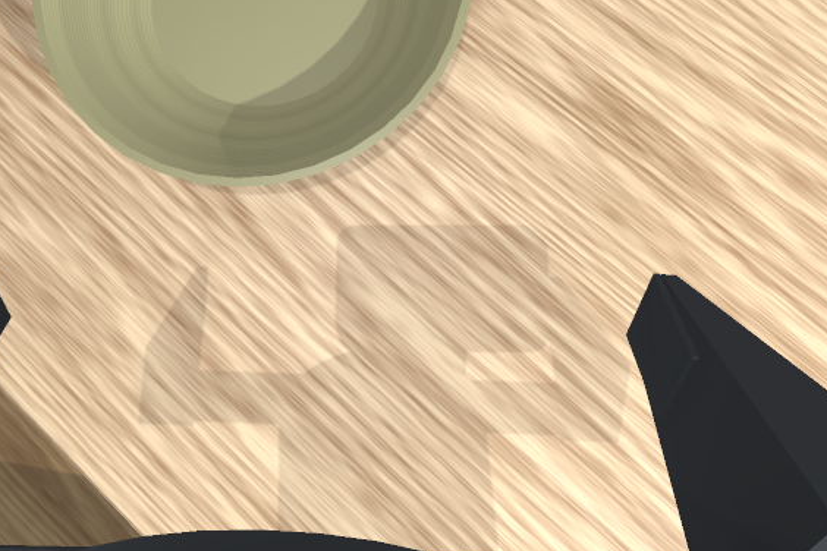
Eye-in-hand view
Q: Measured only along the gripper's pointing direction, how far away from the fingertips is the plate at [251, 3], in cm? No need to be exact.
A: 16
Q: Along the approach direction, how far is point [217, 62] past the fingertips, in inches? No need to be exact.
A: 6
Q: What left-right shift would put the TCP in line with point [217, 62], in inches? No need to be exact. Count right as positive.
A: -2
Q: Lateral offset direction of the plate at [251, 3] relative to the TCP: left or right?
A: left
